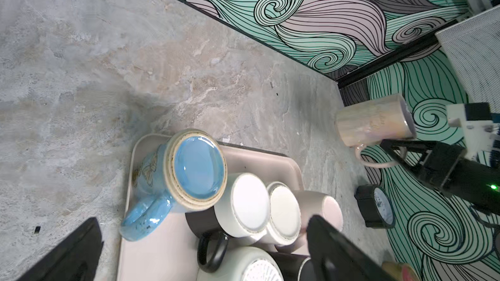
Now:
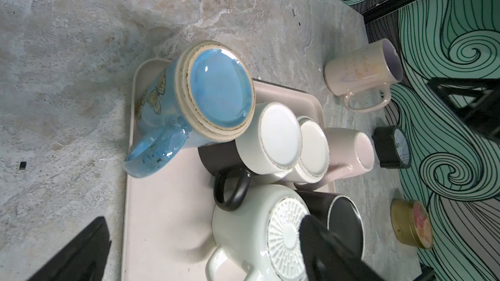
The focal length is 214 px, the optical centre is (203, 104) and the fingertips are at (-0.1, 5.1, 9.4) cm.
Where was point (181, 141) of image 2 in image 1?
[166, 210]
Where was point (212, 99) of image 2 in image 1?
[191, 177]
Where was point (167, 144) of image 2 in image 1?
[155, 213]
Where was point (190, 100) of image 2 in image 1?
[174, 179]
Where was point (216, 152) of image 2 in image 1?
[199, 217]
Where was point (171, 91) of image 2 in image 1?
[160, 170]
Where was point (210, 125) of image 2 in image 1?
[189, 198]
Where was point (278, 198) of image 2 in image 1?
[250, 260]
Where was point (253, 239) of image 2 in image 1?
out of view
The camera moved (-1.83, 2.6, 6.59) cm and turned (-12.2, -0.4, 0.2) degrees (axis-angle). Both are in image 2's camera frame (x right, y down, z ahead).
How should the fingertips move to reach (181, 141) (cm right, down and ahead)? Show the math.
In image 1: (166, 210)
Lens distortion: small, but non-square pixels can throw off triangulation
Depth ≈ 16.7 cm
Right of the camera ≈ -1.7 cm
Down from the camera ≈ 2.7 cm
From the fingertips = (right, down, depth) - fingertips = (-1.7, 2.7, 16.7) - (-0.1, 5.1, 9.4) = (-1.6, -2.4, 7.3) cm
Is that point where the fingertips would close? no
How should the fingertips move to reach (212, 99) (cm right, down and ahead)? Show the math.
In image 1: (191, 177)
Lens distortion: small, but non-square pixels can throw off triangulation
Depth ≈ 17.1 cm
Right of the camera = (x - centre x) · depth / focal length = (212 - 203) · 17.1 / 214 = 0.7 cm
Down from the camera = (y - centre y) · depth / focal length = (99 - 104) · 17.1 / 214 = -0.4 cm
From the fingertips = (right, down, depth) - fingertips = (0.7, -0.4, 17.1) - (-0.1, 5.1, 9.4) = (0.8, -5.5, 7.7) cm
Is that point where the fingertips would close? no
